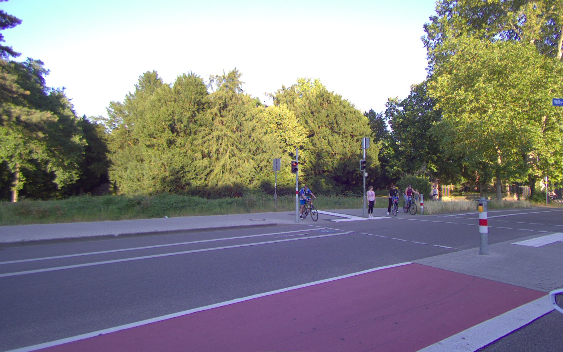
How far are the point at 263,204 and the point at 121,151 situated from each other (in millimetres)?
28231

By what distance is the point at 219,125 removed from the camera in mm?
34898

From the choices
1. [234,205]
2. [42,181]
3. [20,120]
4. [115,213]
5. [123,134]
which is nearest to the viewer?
[115,213]

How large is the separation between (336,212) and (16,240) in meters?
13.9

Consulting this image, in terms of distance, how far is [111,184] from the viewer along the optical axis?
202 feet

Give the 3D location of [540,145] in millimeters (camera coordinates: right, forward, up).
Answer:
(21814, 24524, 2631)

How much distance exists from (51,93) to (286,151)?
29.9 meters

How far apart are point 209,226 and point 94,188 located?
61.1 meters

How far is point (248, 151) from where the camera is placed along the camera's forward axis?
115 ft

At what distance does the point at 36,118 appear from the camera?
2625 cm

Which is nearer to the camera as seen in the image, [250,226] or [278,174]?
[250,226]

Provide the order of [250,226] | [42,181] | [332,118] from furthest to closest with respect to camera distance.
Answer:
[42,181], [332,118], [250,226]

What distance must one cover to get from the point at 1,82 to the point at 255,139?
77.6 ft

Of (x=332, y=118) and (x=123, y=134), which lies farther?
(x=123, y=134)

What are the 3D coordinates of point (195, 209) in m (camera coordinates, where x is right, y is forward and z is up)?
(-4.91, 16.14, -1.71)

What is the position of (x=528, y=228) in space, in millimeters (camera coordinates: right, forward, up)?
(8972, 10581, -1773)

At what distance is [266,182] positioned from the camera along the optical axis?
33704 millimetres

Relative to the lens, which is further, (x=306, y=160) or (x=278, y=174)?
(x=306, y=160)

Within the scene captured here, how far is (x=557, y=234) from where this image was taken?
9.01 m

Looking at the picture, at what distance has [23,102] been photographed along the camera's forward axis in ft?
104

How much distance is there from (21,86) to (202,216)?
85.1 ft

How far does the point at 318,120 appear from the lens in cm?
4225

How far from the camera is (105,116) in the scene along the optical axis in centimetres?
4099
